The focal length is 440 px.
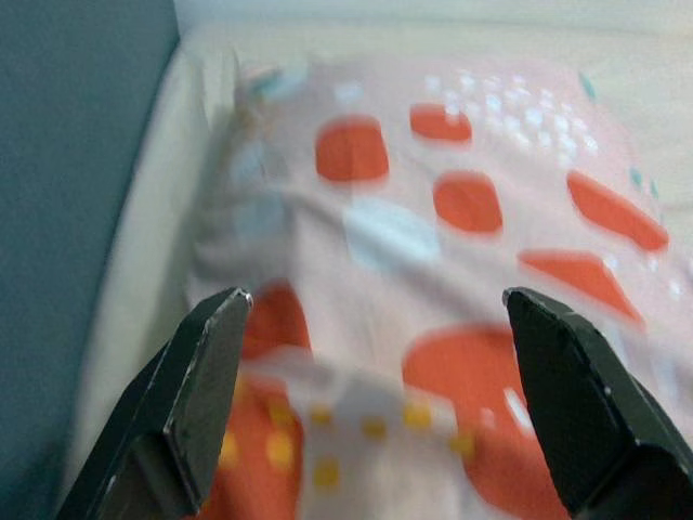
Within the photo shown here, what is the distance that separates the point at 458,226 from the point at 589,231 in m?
0.07

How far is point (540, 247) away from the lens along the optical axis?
0.772ft

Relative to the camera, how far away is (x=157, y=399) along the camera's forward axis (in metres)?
0.07

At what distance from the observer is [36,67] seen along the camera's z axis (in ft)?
0.90

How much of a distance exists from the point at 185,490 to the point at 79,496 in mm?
19

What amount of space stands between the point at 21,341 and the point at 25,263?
0.05 metres

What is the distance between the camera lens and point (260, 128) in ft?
1.13

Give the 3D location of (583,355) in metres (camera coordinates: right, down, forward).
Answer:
(0.042, 0.017, 0.079)

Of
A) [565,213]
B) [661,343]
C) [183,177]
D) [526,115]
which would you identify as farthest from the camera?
[183,177]

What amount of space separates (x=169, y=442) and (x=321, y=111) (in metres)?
0.29

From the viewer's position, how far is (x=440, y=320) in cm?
19.9

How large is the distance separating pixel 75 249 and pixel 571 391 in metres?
0.35

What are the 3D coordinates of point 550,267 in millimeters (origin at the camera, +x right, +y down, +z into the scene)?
(103, 3, 226)

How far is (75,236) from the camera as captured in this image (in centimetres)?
32.8

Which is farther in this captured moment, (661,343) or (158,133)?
(158,133)

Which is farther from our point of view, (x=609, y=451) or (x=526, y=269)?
(x=526, y=269)

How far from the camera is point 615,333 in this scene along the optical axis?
20.4 cm

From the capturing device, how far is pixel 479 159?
0.936 ft

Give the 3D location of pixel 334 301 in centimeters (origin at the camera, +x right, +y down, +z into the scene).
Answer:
(-0.8, 1.8, 19.5)

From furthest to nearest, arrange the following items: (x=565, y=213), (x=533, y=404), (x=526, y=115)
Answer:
(x=526, y=115) → (x=565, y=213) → (x=533, y=404)

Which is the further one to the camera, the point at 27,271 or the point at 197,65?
the point at 197,65

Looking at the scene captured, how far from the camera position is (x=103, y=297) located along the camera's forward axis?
0.36m
